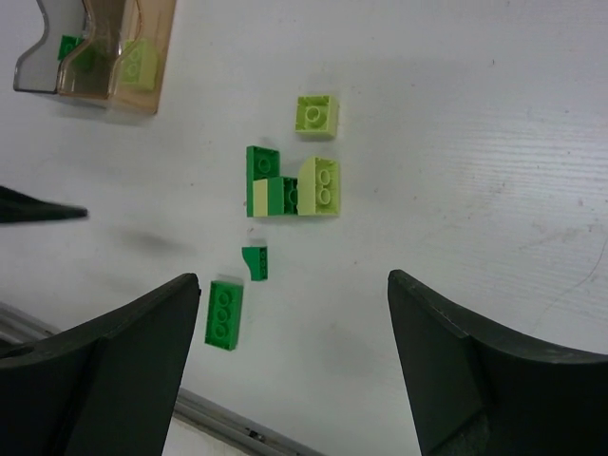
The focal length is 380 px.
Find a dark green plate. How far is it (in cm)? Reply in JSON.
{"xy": [225, 314], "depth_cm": 36.3}
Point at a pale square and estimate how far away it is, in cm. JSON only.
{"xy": [315, 116], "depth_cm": 32.8}
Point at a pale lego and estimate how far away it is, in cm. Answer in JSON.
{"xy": [138, 59], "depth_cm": 39.4}
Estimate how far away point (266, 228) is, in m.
0.358
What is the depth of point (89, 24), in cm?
40.2
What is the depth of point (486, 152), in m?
0.282
